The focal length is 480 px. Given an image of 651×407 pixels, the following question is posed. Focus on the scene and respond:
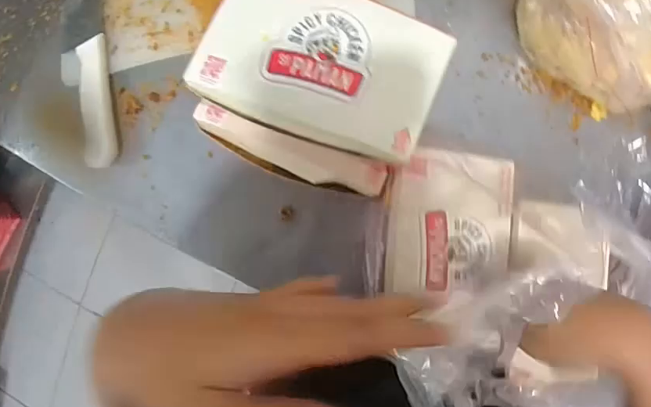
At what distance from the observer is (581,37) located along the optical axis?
401 millimetres

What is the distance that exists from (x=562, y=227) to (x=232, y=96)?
30.8 cm

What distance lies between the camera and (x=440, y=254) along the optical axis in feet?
1.301

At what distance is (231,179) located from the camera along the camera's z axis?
1.496 feet

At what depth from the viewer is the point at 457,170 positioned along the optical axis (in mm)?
403

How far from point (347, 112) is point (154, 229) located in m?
0.227

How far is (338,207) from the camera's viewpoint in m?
0.461

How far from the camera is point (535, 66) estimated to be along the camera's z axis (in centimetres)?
47.9

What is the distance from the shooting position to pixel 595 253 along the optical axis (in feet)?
1.293

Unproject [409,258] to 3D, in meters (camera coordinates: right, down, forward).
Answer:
(0.070, 0.046, 0.393)

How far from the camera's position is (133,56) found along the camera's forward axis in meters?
0.439

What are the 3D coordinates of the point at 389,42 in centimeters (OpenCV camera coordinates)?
(4.2, -11.7, 33.4)

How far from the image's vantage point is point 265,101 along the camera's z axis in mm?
328

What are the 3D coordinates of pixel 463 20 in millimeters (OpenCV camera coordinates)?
(138, -201, 478)
